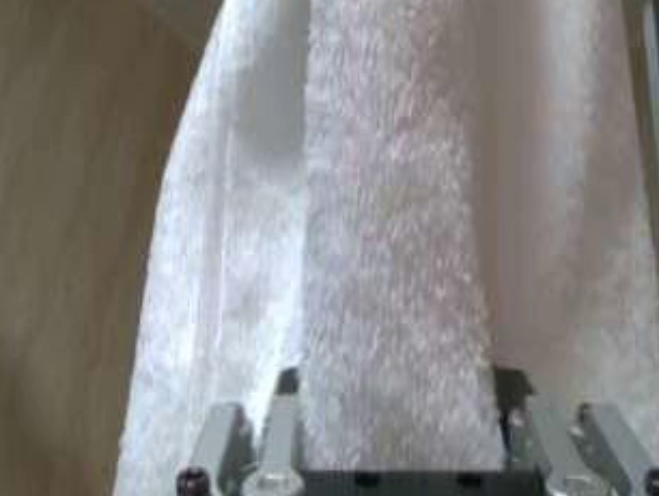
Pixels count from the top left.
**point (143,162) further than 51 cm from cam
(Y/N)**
Y

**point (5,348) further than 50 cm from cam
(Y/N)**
Y

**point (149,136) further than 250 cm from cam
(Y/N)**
N

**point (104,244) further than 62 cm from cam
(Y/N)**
Y

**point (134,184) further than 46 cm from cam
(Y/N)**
Y

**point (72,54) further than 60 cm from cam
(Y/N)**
Y

